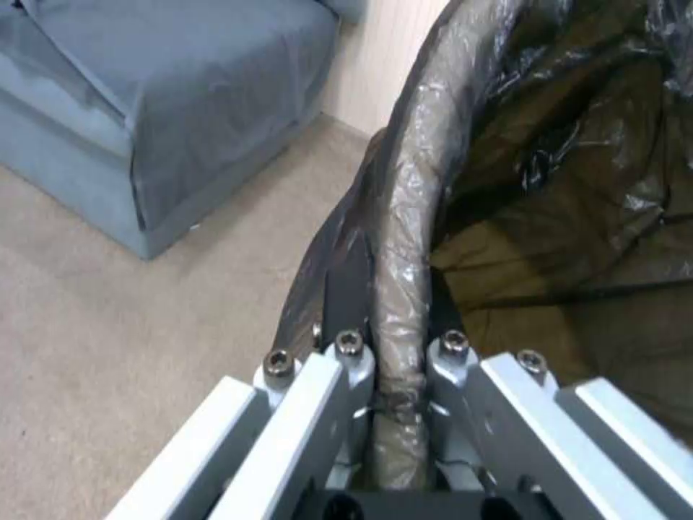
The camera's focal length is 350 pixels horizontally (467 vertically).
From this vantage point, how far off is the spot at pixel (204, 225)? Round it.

Roughly 79 centimeters.

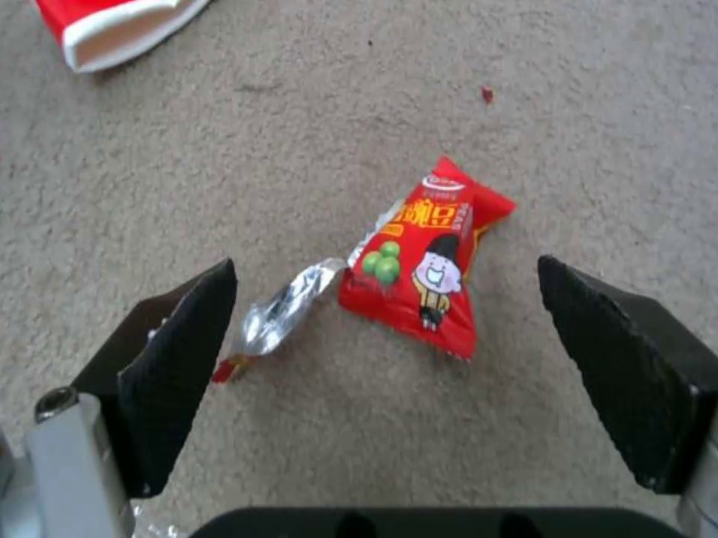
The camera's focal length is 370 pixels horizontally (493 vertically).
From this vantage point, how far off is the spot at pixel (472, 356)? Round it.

Roughly 14 centimeters.

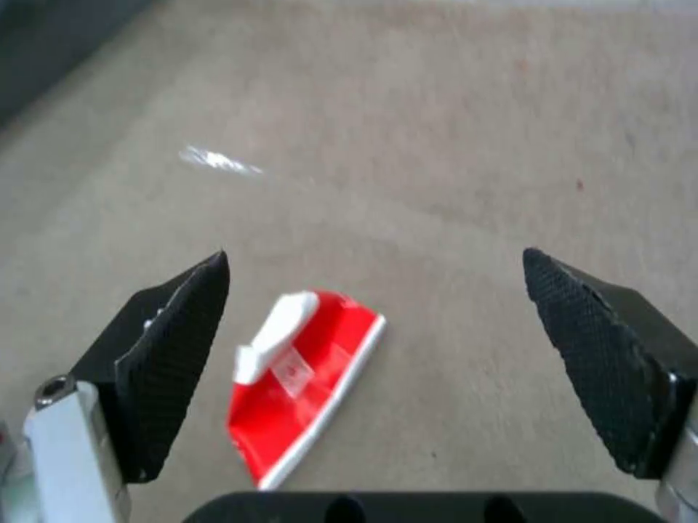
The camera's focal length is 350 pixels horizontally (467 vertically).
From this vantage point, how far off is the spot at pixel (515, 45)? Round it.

Roughly 55 centimeters.

